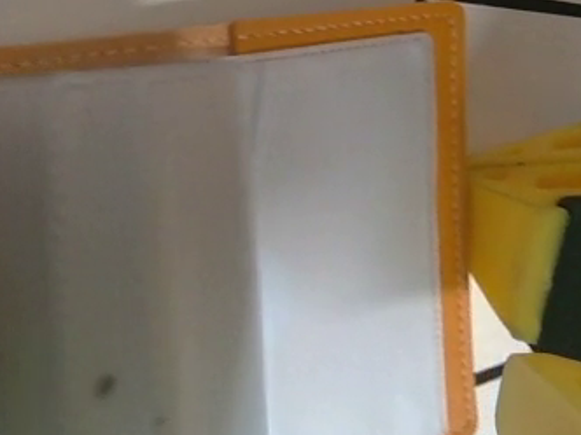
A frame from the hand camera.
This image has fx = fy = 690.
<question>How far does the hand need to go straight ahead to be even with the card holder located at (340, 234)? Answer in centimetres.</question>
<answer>4.6</answer>
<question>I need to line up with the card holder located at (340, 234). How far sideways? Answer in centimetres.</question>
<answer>right: 2.0</answer>
